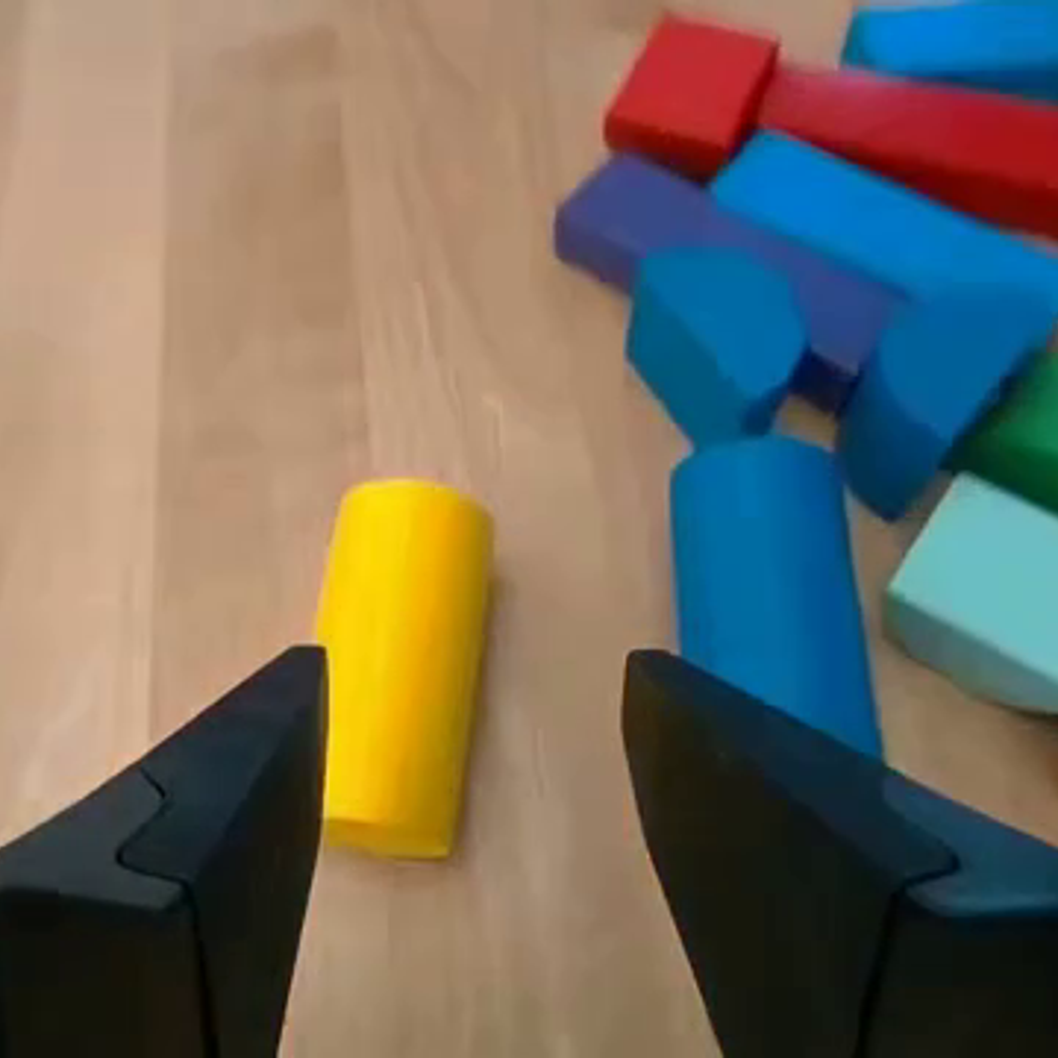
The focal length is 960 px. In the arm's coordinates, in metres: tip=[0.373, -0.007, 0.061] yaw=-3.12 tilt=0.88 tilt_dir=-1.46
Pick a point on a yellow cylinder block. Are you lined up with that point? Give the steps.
Yellow cylinder block: at (404, 700)
Spot straight below the gripper: (495, 839)
Offset right in the image ≈ -0.014 m
Offset up in the image ≈ 0.018 m
Image right, in the arm's axes = (cos(yaw), sin(yaw)) = (cos(-3.12), sin(-3.12)) = (-1.000, -0.022)
Image up, in the arm's axes = (-sin(yaw), cos(yaw)) = (0.022, -1.000)
Move = offset right × image right + offset up × image up = -0.014 × (-1.000, -0.022) + 0.018 × (0.022, -1.000) = (0.014, -0.018) m
New position = tip + move = (0.373, -0.007) + (0.014, -0.018) = (0.387, -0.025) m
Length of the move = √(0.014² + (-0.018)²) = 0.023 m
Lined up (within 0.02 m)? 0.023 ≥ 0.02, so no
